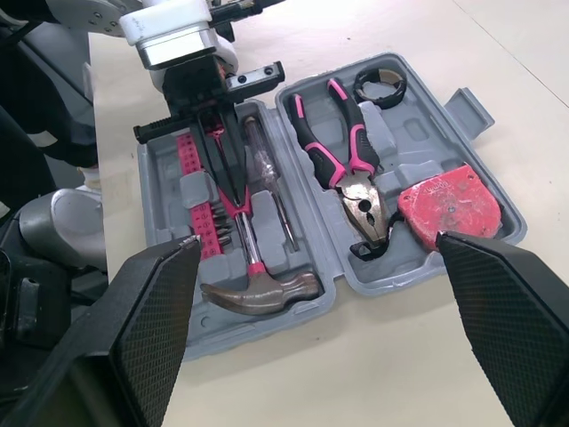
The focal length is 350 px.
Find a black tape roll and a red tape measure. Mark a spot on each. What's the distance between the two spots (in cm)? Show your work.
Black tape roll: pixel (380, 86), depth ≈ 30.3 cm
Red tape measure: pixel (444, 209), depth ≈ 22.9 cm
Difference across the image ≈ 11.0 cm
Depth difference = 30.3 − 22.9 = 7.4 cm
Total distance = √(difference across the image² + depth difference²) = √(11.0² + 7.4²) = 13.3 cm
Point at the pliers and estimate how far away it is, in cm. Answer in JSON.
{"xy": [363, 200], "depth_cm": 24.5}
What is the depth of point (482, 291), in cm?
7.7
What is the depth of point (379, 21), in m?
0.363
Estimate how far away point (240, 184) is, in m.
0.253
